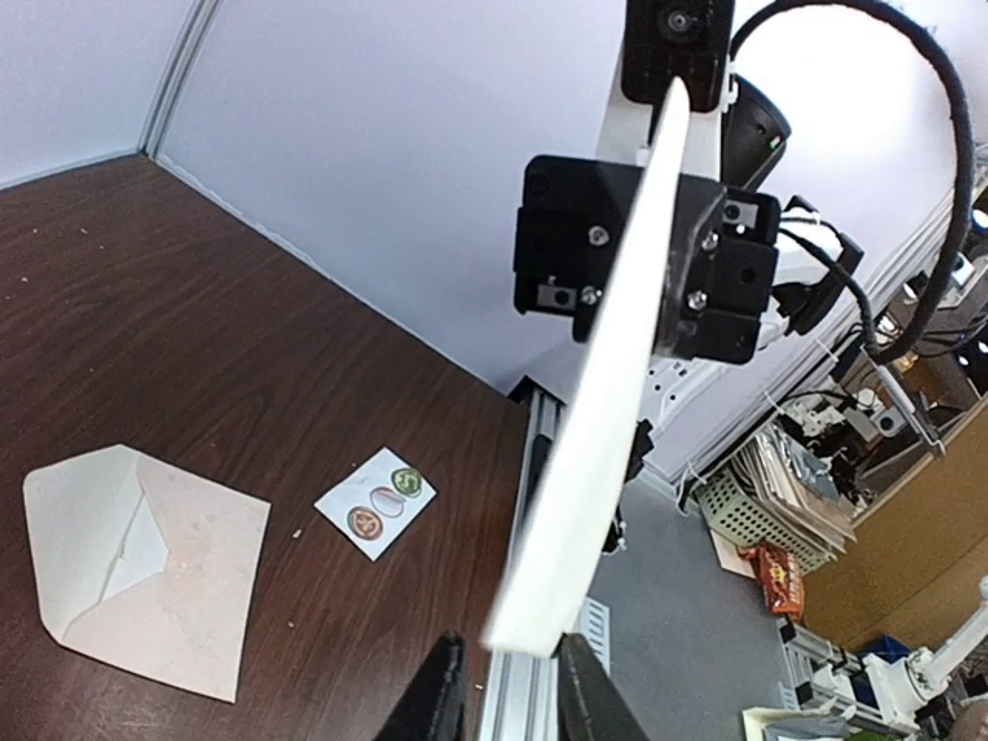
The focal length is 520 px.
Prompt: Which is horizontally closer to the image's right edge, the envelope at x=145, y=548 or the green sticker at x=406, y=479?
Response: the green sticker

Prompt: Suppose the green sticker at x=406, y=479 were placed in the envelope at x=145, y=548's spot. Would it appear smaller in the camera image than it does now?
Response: no

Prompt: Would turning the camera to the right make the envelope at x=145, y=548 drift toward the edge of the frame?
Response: yes

